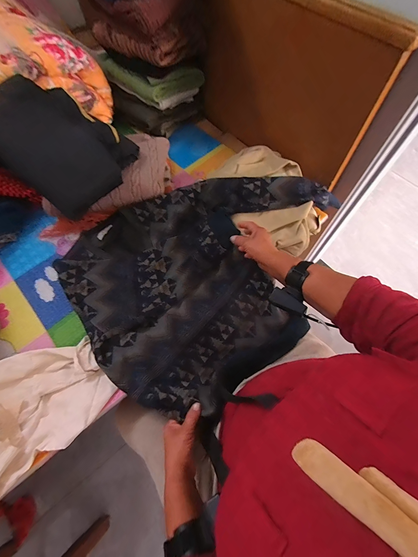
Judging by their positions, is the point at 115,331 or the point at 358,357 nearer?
the point at 358,357

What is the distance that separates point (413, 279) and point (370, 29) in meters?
1.16

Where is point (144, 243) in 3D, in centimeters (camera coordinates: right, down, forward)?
(-18.2, -9.8, 68.6)

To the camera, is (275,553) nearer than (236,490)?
Yes

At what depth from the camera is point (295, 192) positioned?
0.65 meters

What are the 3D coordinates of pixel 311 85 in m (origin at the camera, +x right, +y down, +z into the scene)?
(0.244, -0.460, 0.580)

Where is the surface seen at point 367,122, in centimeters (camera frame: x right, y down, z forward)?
(36.2, -35.7, 55.8)

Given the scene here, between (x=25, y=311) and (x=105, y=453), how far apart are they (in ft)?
2.27

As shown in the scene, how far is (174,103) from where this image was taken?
0.82m

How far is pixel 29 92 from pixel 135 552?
1.46 metres

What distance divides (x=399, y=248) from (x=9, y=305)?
5.491 feet

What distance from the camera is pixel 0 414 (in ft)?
1.58

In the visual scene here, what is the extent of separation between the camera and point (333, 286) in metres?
0.40

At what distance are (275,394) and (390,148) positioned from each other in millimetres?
657

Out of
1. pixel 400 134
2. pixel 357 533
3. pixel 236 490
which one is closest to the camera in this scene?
pixel 357 533

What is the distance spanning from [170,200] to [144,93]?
40.4 centimetres

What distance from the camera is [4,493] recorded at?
42.0 centimetres

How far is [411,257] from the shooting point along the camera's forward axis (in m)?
1.27

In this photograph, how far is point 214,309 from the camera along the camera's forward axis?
0.60 m

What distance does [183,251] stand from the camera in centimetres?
64.6

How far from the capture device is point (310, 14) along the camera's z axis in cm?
48.9

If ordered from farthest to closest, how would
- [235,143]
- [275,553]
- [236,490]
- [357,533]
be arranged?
[235,143], [236,490], [275,553], [357,533]

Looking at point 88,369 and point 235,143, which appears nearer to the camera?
point 88,369
